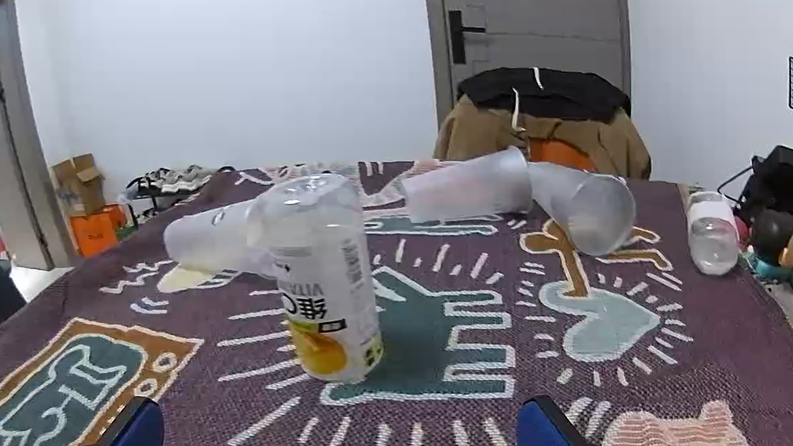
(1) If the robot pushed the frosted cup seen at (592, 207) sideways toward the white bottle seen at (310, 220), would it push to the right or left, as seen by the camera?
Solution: Left
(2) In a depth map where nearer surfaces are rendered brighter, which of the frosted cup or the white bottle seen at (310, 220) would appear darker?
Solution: The frosted cup
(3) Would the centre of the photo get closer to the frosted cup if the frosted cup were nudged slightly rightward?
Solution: No
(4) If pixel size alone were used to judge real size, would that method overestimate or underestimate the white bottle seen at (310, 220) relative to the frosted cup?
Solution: Overestimate
